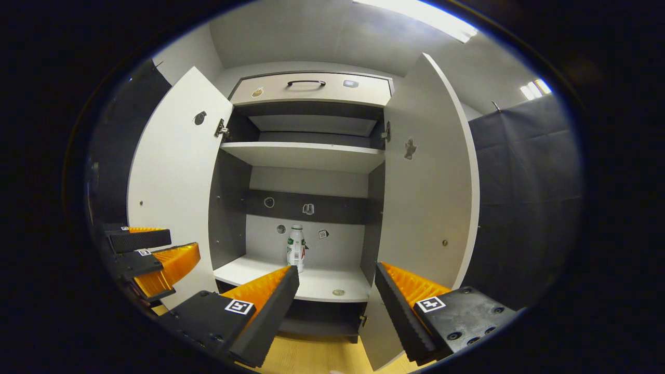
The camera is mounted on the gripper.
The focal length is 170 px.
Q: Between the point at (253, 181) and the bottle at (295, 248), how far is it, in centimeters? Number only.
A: 33.4
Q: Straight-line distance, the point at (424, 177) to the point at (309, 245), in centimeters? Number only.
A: 50.1
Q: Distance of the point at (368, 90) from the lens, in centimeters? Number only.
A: 39.9
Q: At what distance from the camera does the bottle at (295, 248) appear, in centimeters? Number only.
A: 50.3
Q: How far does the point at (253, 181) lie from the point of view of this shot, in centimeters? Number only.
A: 60.4
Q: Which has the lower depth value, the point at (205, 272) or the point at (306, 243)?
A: point at (205, 272)
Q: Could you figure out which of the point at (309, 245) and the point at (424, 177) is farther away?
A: point at (309, 245)
